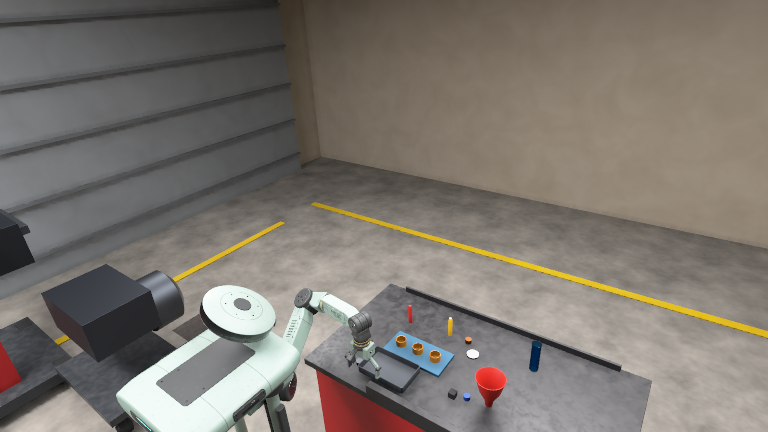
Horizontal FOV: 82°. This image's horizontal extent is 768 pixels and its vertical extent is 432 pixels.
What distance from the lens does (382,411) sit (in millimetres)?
1774

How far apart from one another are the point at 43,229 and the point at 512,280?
4357 millimetres

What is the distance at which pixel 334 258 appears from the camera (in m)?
4.38

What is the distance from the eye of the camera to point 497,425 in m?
1.58

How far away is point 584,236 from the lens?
4.53 metres

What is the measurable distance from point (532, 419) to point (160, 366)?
4.233ft

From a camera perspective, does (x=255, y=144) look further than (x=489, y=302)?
Yes

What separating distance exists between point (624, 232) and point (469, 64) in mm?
2511

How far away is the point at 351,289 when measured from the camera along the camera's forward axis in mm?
3903

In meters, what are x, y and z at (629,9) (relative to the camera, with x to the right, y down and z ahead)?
(2.257, -1.898, 4.077)

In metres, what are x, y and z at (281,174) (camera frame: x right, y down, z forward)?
(-1.487, -0.602, 6.433)

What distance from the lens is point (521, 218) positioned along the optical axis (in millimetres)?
4954

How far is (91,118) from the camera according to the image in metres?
4.28

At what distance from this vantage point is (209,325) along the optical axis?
137.6 centimetres

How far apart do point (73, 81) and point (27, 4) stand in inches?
26.09

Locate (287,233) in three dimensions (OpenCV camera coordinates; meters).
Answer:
(-1.066, 0.193, 4.900)

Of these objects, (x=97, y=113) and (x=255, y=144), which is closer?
(x=97, y=113)

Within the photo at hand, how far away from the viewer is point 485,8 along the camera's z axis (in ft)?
15.82

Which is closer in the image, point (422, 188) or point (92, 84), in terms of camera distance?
point (92, 84)

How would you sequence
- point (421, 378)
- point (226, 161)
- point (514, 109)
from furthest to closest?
point (226, 161) → point (514, 109) → point (421, 378)

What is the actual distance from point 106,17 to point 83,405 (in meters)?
3.44

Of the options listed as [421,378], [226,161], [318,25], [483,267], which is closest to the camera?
[421,378]

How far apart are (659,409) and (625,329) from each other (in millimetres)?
718
